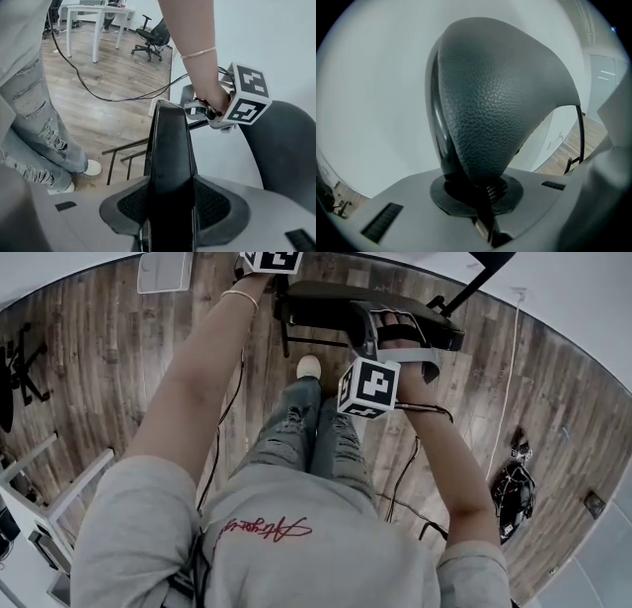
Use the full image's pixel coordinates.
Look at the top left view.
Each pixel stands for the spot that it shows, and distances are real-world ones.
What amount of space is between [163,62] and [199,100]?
6.336 ft

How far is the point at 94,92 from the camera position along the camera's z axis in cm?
88.6

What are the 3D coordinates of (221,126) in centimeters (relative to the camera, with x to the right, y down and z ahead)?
(13.7, 0.2, 18.1)

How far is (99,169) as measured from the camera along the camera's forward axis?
24.34 inches

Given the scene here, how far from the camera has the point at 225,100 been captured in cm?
14.7

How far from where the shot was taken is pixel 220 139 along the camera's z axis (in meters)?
0.34

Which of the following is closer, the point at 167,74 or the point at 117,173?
the point at 117,173

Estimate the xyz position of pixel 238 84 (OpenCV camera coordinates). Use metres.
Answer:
(0.105, -0.056, 0.095)

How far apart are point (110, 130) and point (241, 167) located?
87.2 cm

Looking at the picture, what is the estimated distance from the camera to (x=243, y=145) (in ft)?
0.83

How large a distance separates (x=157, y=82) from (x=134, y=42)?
1.40 metres

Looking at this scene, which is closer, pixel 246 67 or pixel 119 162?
pixel 246 67

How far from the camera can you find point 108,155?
692 mm

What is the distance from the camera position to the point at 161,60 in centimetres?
169.9

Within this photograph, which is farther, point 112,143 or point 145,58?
point 145,58

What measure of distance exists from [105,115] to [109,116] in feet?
0.10

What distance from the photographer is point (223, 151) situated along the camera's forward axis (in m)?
0.31
